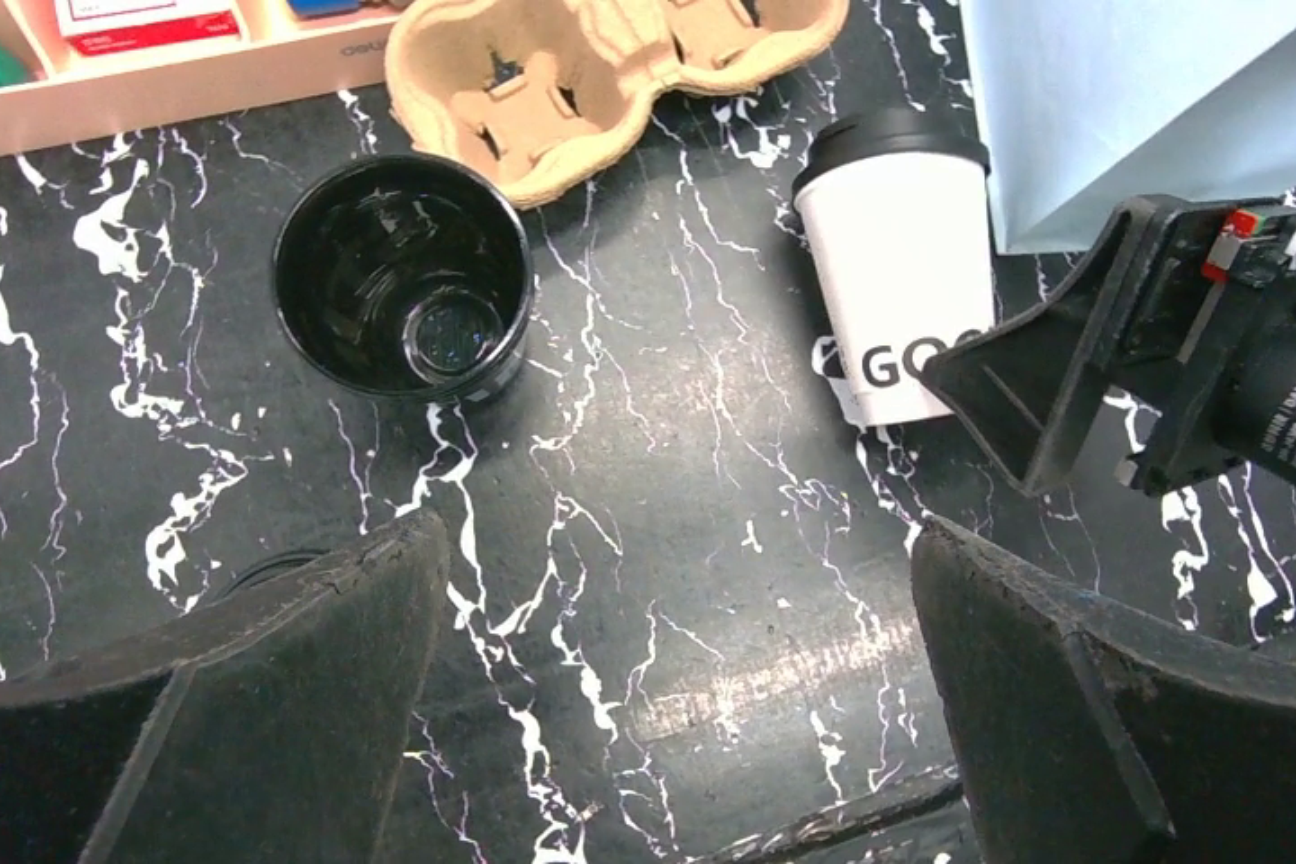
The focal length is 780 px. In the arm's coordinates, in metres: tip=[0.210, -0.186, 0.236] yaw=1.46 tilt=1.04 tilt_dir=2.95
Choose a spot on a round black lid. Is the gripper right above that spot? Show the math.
Round black lid: at (897, 130)
Where the gripper would land: (625, 548)
Offset right in the image: about 0.107 m
Offset up in the image: about 0.171 m
Image right, in the arm's axes = (cos(yaw), sin(yaw)) = (cos(1.46), sin(1.46)) = (0.111, 0.994)
Image up, in the arm's axes = (-sin(yaw), cos(yaw)) = (-0.994, 0.111)
Move = offset right * image right + offset up * image up = 0.107 * (0.111, 0.994) + 0.171 * (-0.994, 0.111) = (-0.158, 0.125) m
Target = tip + move = (0.210, -0.186) + (-0.158, 0.125) = (0.052, -0.061) m
Distance to move = sqrt((-0.158)^2 + 0.125^2) = 0.201 m
Lined up (within 0.02 m)? 0.201 >= 0.02, so no
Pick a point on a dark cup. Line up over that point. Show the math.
Dark cup: at (404, 278)
Where the gripper would land: (625, 548)
Offset right in the image: about -0.098 m
Offset up in the image: about 0.114 m
Image right, in the arm's axes = (cos(yaw), sin(yaw)) = (cos(1.46), sin(1.46)) = (0.111, 0.994)
Image up, in the arm's axes = (-sin(yaw), cos(yaw)) = (-0.994, 0.111)
Move = offset right * image right + offset up * image up = -0.098 * (0.111, 0.994) + 0.114 * (-0.994, 0.111) = (-0.124, -0.085) m
Target = tip + move = (0.210, -0.186) + (-0.124, -0.085) = (0.086, -0.271) m
Distance to move = sqrt((-0.124)^2 + (-0.085)^2) = 0.150 m
Lined up to begin with (within 0.02 m)? 0.150 >= 0.02, so no
